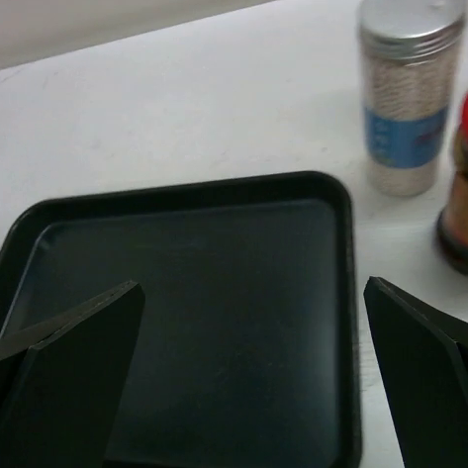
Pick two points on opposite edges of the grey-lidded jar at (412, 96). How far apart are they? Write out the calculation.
Real size ≈ 5.2 cm
Edges: (363, 96), (450, 96)
Size in the image = 450 − 363 = 87 px
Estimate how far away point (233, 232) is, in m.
0.35
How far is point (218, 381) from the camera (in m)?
0.29
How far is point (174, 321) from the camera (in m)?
0.32
